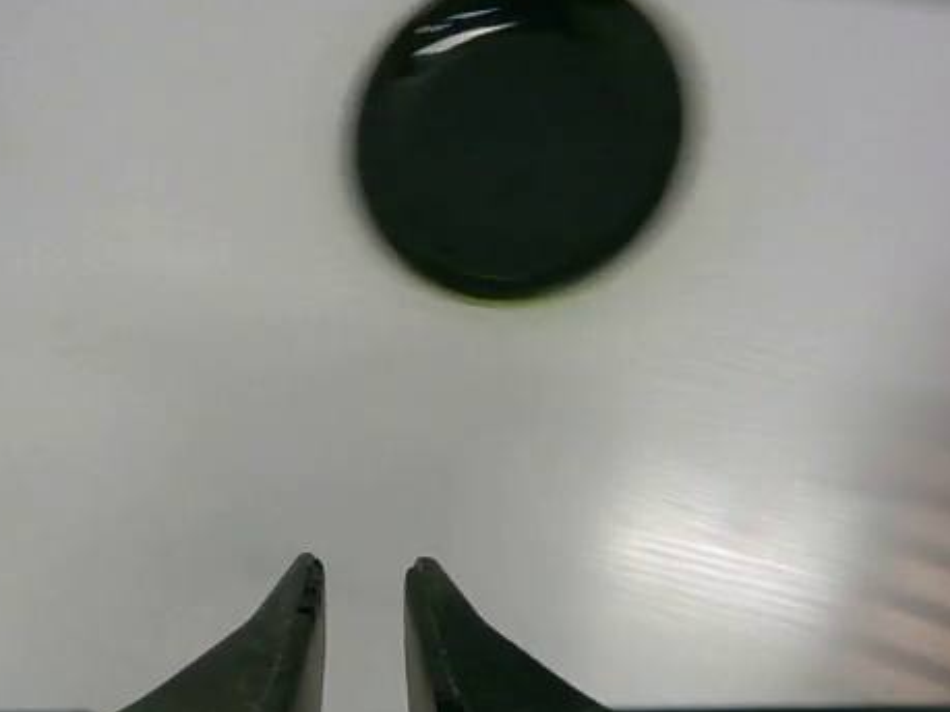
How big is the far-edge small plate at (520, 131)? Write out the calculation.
Real size ≈ 14.5 cm
Edge pixels: (396, 254), (641, 9)
Size in the image = √((641 − 396)² + (254 − 9)²) = 346 px
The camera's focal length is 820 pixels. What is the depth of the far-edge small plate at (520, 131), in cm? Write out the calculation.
Distance = focal length × real size ÷ size in the image = 820 × 14.5 ÷ 346 = 34.4 cm
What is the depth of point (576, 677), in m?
0.355
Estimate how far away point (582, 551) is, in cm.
35.7
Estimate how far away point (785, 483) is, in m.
0.336
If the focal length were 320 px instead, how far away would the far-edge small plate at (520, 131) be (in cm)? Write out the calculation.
Distance = focal length × real size ÷ size in the image = 320 × 14.5 ÷ 346 = 13.4 cm
